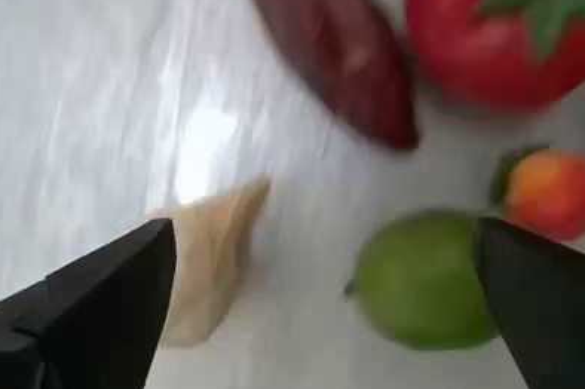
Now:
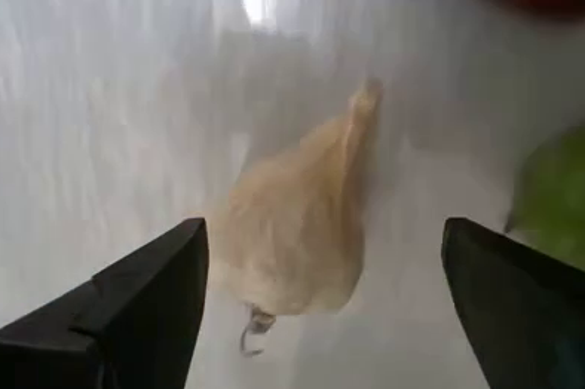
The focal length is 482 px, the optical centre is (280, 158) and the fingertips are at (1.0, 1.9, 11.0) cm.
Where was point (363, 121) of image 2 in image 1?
[249, 196]
